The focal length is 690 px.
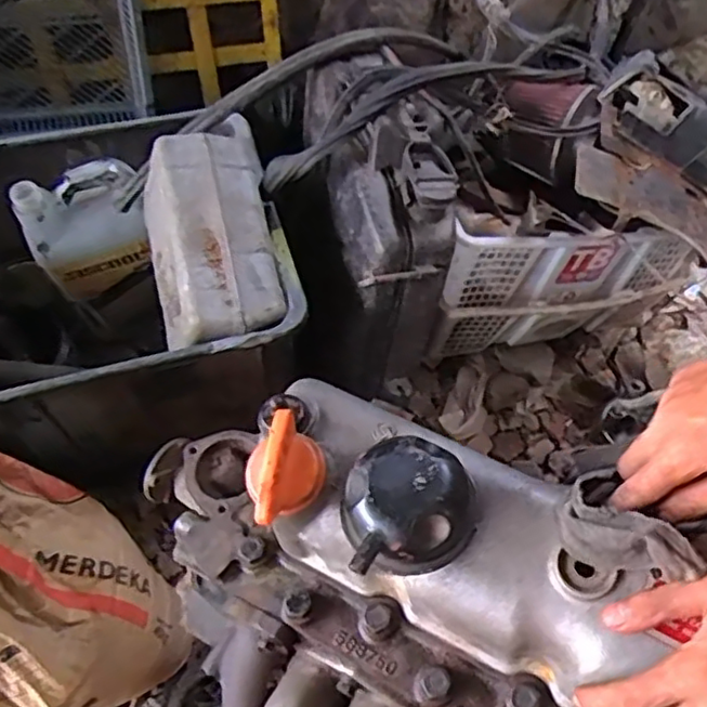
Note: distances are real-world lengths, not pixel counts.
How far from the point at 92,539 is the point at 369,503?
0.567 meters

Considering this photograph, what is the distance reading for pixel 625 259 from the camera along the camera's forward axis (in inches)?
41.67

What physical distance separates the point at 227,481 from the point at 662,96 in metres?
0.803

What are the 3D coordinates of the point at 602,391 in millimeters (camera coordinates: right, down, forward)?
(449, 70, 1218)

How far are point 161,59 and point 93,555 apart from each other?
69.1 cm

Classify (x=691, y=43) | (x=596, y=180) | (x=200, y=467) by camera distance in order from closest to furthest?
(x=200, y=467)
(x=596, y=180)
(x=691, y=43)

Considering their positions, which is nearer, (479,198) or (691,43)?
(479,198)

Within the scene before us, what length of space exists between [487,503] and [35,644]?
1.859 ft

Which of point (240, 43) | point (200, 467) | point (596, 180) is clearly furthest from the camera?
point (240, 43)

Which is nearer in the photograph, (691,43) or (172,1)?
(172,1)

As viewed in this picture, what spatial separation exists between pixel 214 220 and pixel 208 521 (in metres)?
0.431

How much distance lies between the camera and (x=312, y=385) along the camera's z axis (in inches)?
19.80

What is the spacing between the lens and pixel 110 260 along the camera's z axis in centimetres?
102.5

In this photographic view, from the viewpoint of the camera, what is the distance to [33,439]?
2.870 feet

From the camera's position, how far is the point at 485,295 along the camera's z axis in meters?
1.025

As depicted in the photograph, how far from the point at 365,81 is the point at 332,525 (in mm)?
634

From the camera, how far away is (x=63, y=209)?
37.83 inches

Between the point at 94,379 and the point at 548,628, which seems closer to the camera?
the point at 548,628

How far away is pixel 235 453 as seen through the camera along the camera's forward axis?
0.582 meters

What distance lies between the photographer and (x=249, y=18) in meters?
1.055

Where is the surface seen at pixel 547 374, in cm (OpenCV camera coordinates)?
(35.2, 3.9, 123.1)

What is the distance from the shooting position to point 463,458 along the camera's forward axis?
0.447m

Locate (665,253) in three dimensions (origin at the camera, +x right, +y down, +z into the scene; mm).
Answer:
(496, -156, 1083)
